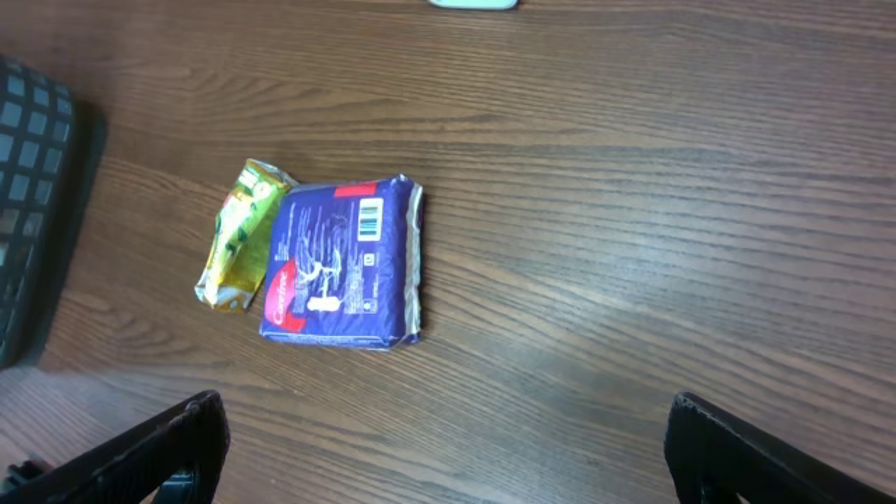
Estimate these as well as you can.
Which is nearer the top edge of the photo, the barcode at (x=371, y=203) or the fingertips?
The barcode at (x=371, y=203) is nearer the top of the photo than the fingertips.
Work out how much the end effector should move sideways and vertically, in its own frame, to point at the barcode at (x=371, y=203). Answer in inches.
It's 2.2in to the left and 1.5in down.
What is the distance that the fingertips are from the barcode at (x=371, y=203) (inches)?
Around 10.3in, I'd say.
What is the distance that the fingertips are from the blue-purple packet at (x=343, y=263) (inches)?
Around 10.2in, I'd say.
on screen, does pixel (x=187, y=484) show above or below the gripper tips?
In the picture, pixel (x=187, y=484) is below the gripper tips.
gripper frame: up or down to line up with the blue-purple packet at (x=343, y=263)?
You'd move down.
